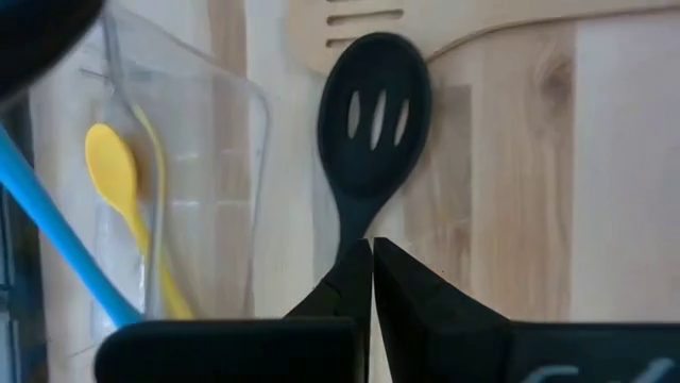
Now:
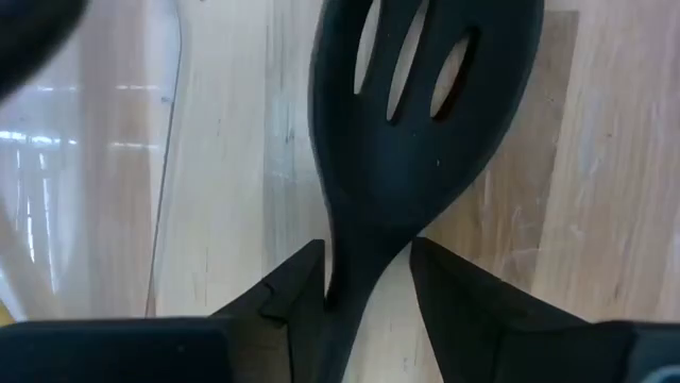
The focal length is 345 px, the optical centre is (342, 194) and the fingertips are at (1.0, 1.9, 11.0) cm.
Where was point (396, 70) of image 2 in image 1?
[374, 123]
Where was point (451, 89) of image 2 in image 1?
[404, 129]
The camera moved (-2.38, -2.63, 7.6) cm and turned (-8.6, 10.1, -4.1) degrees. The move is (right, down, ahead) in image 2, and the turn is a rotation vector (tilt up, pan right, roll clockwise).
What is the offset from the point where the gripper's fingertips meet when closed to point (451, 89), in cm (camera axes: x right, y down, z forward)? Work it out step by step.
In image 1: (404, 129)
Lens distortion: small
Corrected for the turn = (404, 129) rotated by (8.6, -10.1, 4.1) degrees = (350, 78)
Parallax in x = 350 - 451 = -101 px
Pixels from centre = 350 - 342 = 8 px
Depth = (focal length * move right - pixels from centre * move ahead) / parallax = (345 * (-2.38) - 8 * 7.6) / (-101) = (-821.1 - 60.8) / (-101) = -881.9 / (-101) = 8.7 cm
Right of the camera = (x - centre x) * depth / focal length = (451 - 342) * 8.7 / 345 = 2.7 cm
Down from the camera = (y - centre y) * depth / focal length = (89 - 194) * 8.7 / 345 = -2.6 cm
From the fingertips = (right, down, depth) - fingertips = (2.7, -2.6, 8.7) - (1.0, 1.9, 11.0) = (1.7, -4.5, -2.3) cm
Between the fingers? no
